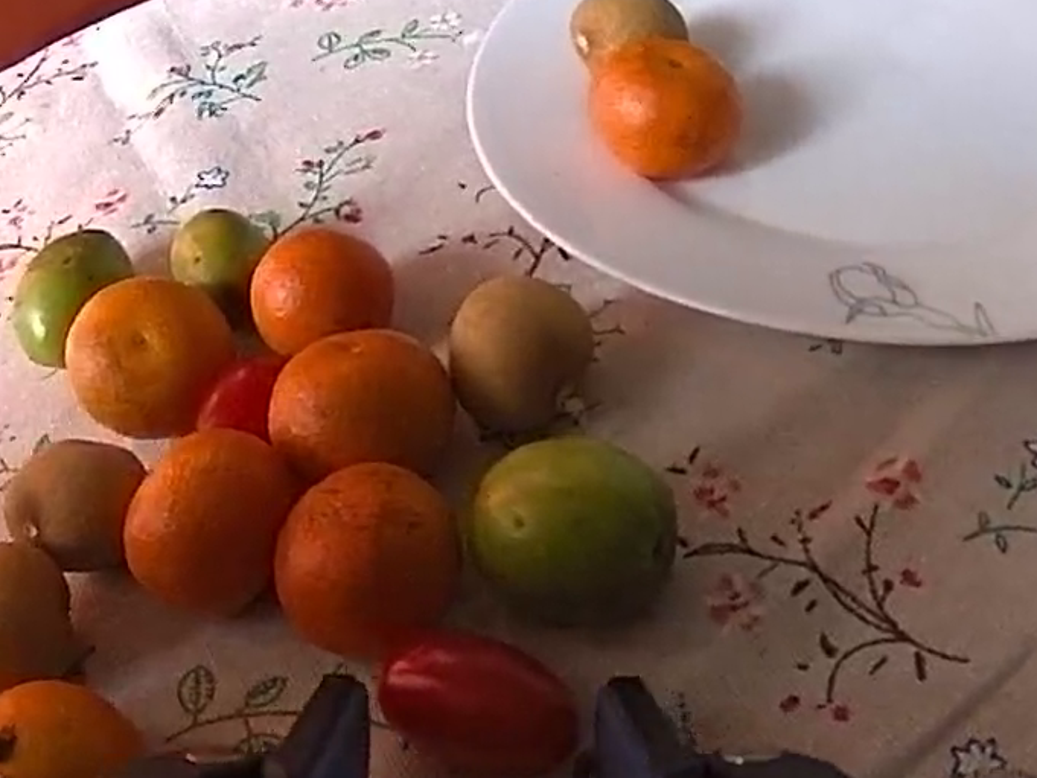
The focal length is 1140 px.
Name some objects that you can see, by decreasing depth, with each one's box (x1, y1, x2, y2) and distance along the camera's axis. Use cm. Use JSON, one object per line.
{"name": "green fruit", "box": [11, 230, 134, 368], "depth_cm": 24.3}
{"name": "green fruit", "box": [169, 209, 271, 318], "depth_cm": 24.0}
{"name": "red tomato", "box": [196, 355, 285, 438], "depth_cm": 21.2}
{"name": "brown kiwi", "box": [446, 276, 594, 435], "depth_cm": 20.2}
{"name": "brown kiwi", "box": [3, 440, 146, 572], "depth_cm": 19.8}
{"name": "green fruit", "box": [467, 435, 678, 624], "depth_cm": 17.0}

